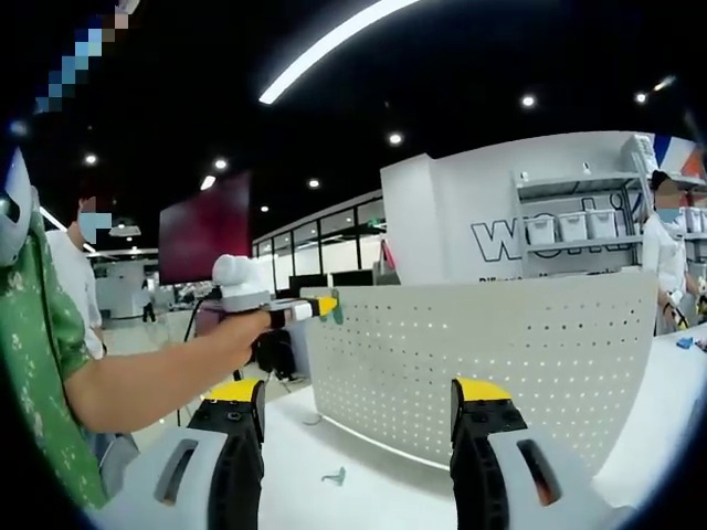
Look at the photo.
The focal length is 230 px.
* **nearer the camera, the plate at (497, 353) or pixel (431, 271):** the plate at (497, 353)
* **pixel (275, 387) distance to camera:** 2.23 m
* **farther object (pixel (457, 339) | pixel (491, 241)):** pixel (491, 241)
